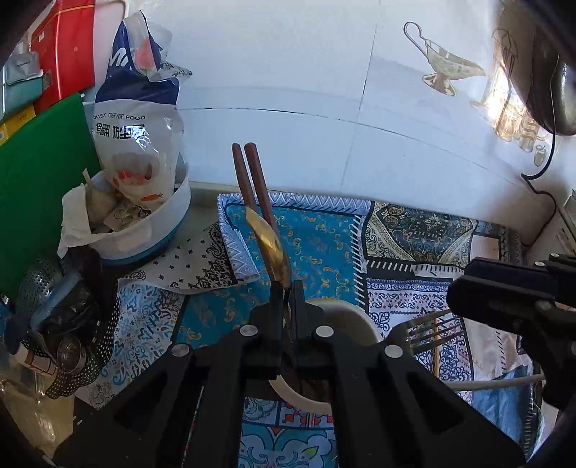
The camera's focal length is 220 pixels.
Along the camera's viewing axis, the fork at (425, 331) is 242mm out.
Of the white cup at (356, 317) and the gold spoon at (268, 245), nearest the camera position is the gold spoon.
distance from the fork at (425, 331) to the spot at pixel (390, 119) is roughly 291mm
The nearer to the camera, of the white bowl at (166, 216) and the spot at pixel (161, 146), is the spot at pixel (161, 146).
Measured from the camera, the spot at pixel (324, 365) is 66mm away.
